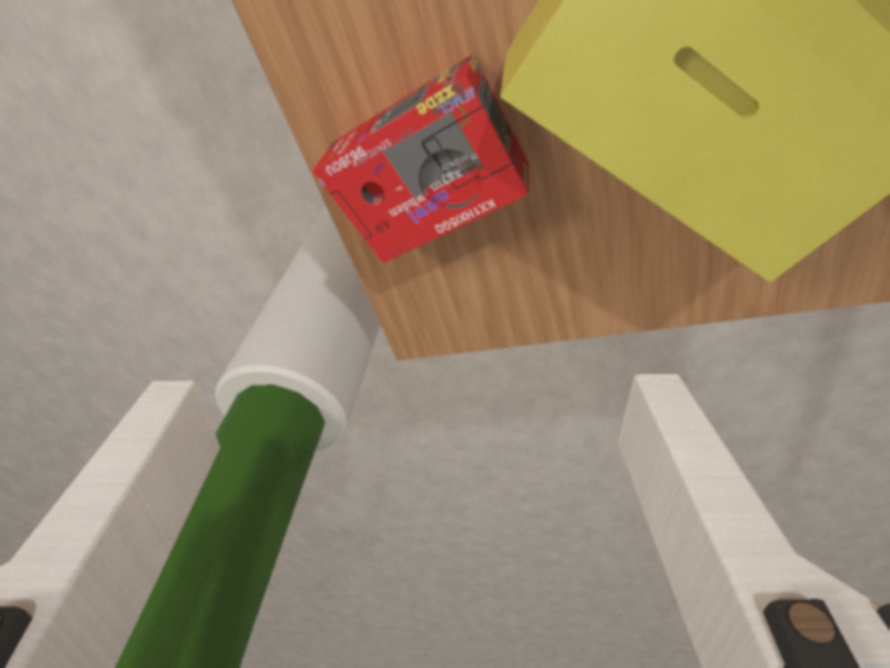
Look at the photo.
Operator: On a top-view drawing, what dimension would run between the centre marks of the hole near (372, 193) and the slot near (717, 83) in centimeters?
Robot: Roughly 12.8 centimeters.
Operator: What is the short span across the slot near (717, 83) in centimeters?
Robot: Roughly 0.6 centimeters.
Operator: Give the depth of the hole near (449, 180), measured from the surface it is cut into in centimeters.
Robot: Roughly 0.4 centimeters.
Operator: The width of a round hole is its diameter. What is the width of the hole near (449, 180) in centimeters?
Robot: Roughly 2.6 centimeters.
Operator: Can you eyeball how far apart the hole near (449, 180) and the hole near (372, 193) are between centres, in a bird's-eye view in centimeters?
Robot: Roughly 3.4 centimeters.
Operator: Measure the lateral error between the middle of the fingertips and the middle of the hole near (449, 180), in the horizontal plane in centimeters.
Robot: Roughly 1.1 centimeters.
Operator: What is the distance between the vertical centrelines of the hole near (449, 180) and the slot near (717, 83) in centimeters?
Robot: Roughly 9.5 centimeters.
